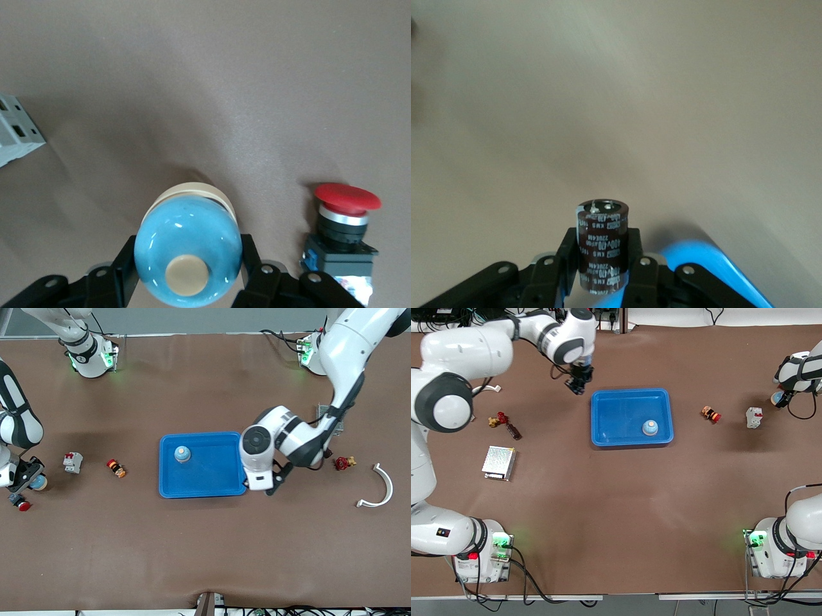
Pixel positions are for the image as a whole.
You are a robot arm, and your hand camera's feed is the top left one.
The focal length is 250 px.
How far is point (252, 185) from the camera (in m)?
0.176
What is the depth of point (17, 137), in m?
0.138
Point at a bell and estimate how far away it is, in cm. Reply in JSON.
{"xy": [188, 256], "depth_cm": 11.4}
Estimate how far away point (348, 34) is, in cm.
16.7
